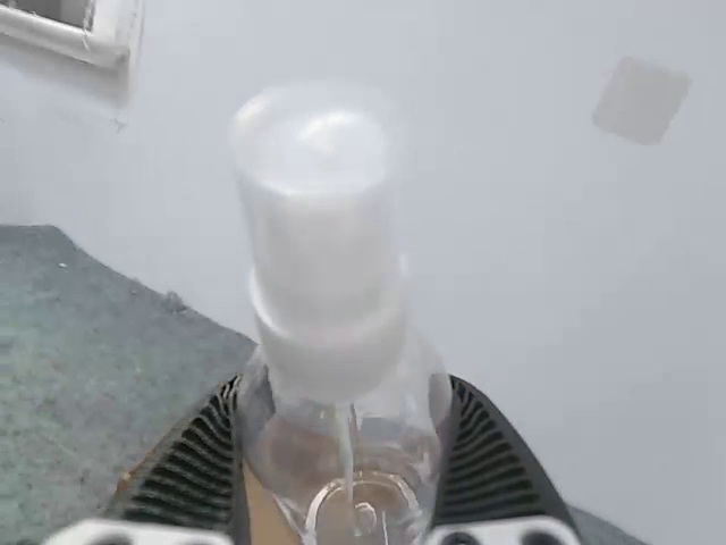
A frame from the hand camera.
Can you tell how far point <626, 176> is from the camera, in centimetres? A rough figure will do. 44cm from the camera.
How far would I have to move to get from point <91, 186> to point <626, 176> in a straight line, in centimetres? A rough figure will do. Just about 65cm.
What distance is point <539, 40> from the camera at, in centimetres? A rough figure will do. Roughly 45cm.
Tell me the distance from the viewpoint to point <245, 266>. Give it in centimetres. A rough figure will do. Close to 62cm.
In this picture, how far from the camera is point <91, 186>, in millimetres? Point <91, 186> sits about 690mm away.
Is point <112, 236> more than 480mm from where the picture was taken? Yes.
